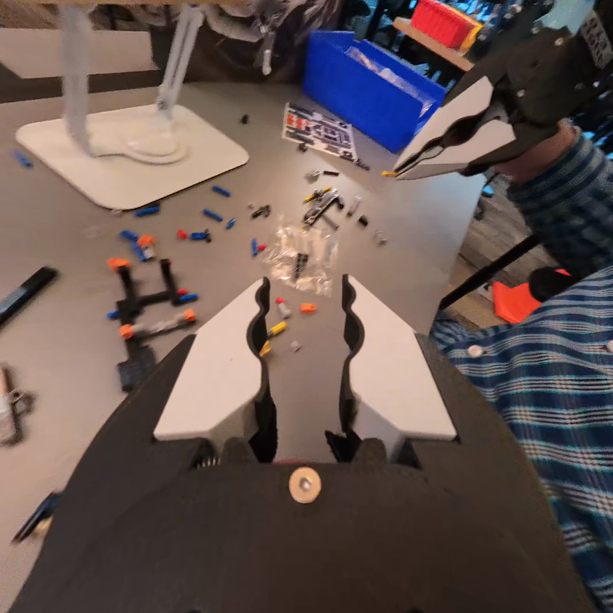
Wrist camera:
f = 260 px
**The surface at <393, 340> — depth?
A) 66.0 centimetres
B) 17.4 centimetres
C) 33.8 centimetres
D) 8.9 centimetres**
D

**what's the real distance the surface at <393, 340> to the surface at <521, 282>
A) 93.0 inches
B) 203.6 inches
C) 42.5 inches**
A

